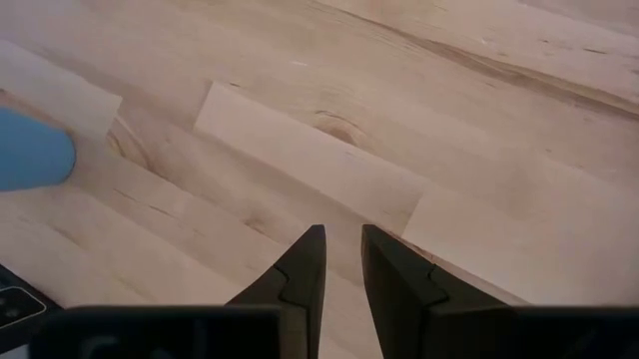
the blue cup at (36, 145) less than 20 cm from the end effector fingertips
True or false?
false
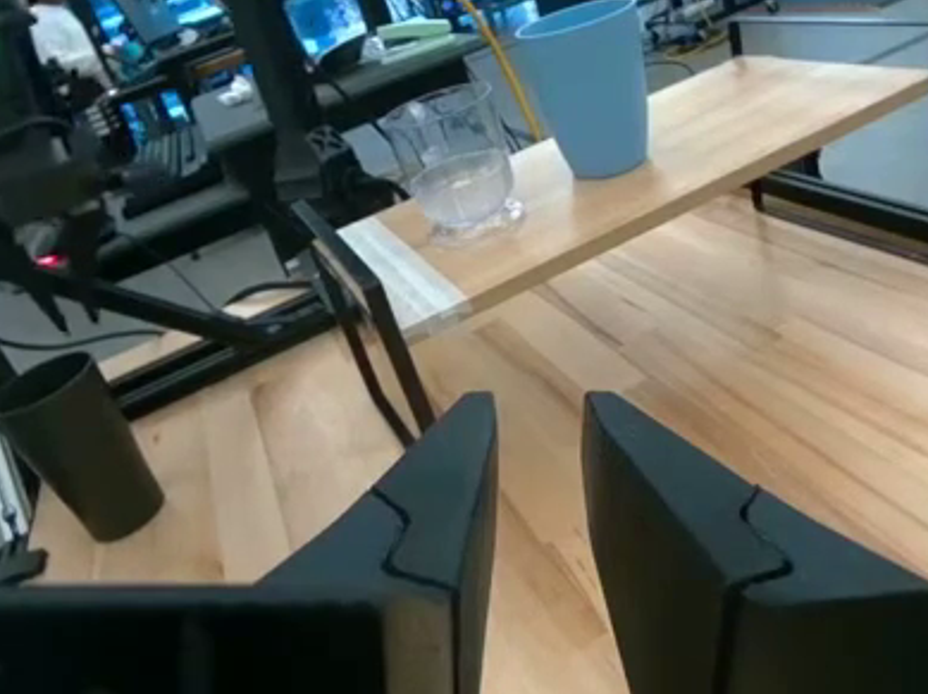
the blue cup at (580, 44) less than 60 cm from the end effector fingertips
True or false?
true
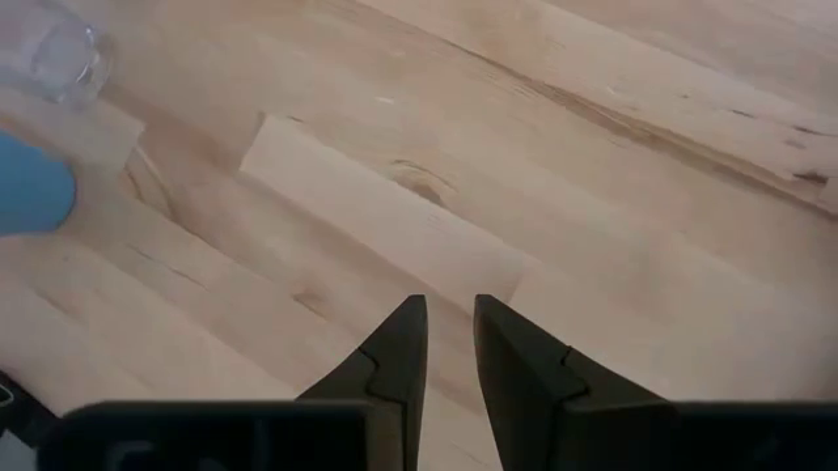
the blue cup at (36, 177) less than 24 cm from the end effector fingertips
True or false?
false
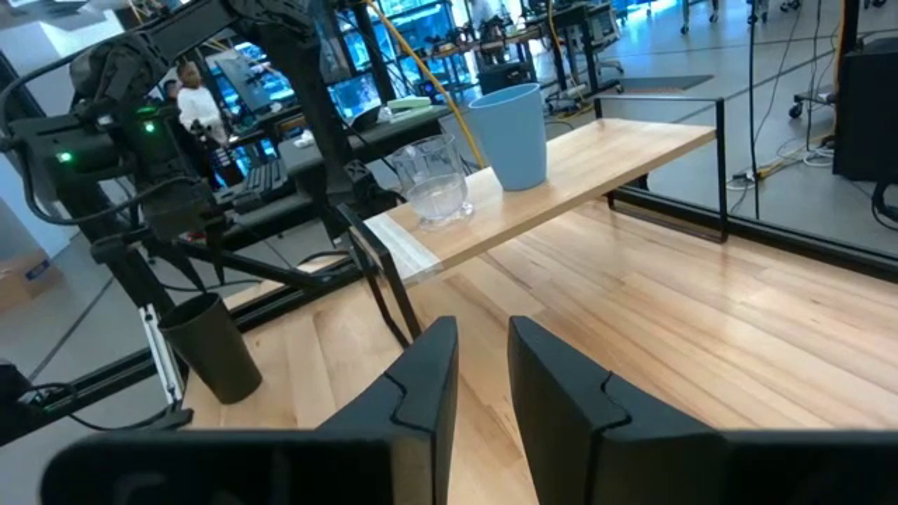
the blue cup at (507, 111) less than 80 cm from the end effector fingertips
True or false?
true
